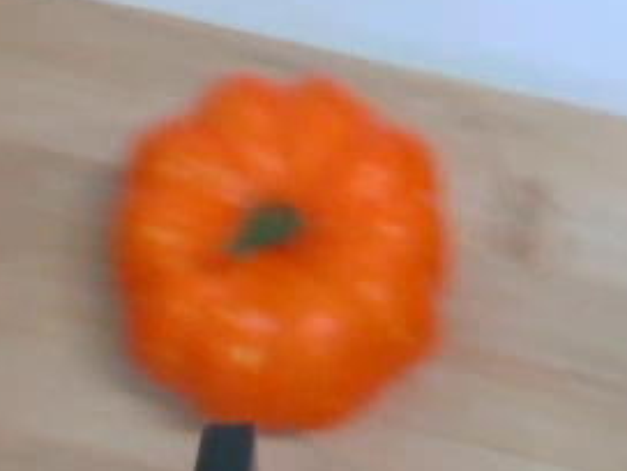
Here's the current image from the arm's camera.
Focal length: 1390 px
camera range to the pumpkin at [280, 252]: 30.2 cm
the surface at [572, 444] observed depth: 33.5 cm
the surface at [5, 278] distance from lens: 35.6 cm
dist the surface at [206, 153] to the pumpkin at [280, 252]: 2.9 cm
measured depth of the surface at [363, 17]: 39.5 cm
